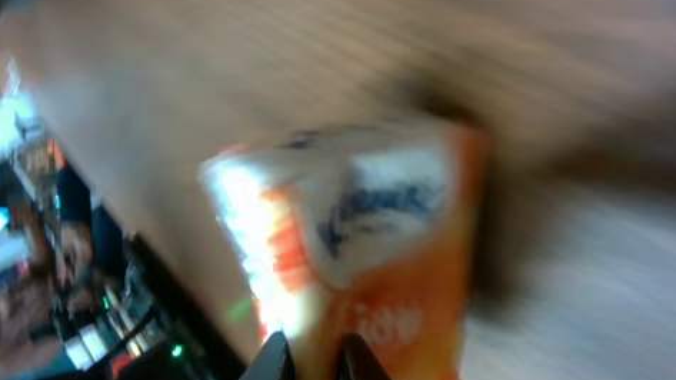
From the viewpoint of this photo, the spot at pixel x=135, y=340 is 41 cm away.
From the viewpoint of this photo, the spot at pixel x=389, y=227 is 10 cm away.
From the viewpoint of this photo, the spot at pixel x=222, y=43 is 16 cm away.
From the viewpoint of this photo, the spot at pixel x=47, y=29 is 37 cm away.
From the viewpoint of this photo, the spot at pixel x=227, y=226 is 25 cm away.
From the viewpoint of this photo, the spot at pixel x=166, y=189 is 31 cm away.
